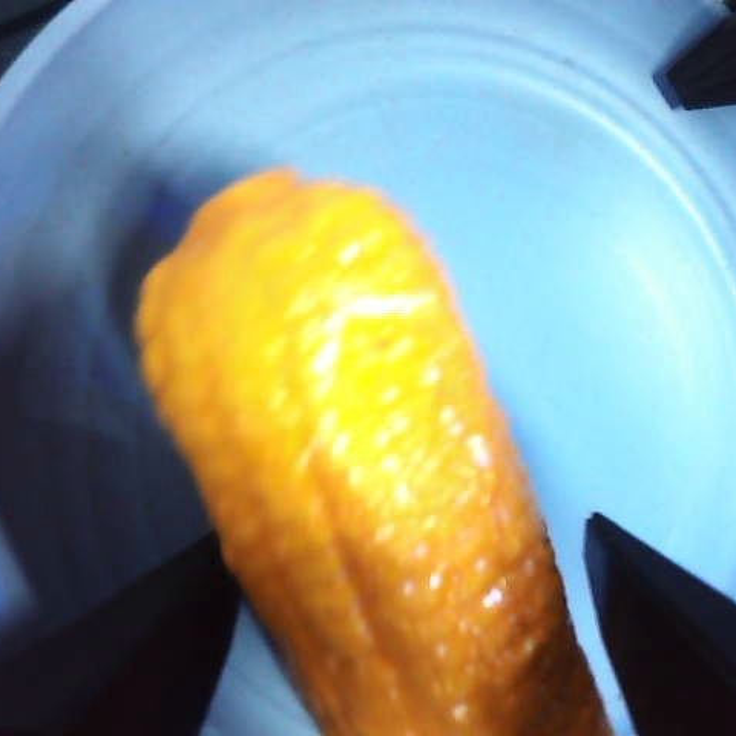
Is the gripper pointing at the plate @ x=670, y=275 tightly enough, meaning within 30 millimeters? Answer yes or no.
Answer:
No.
If the gripper moves 40 millimeters in the direction it points, is it still short of the plate @ x=670, y=275, or not? Answer yes or no.
Answer:
Yes.
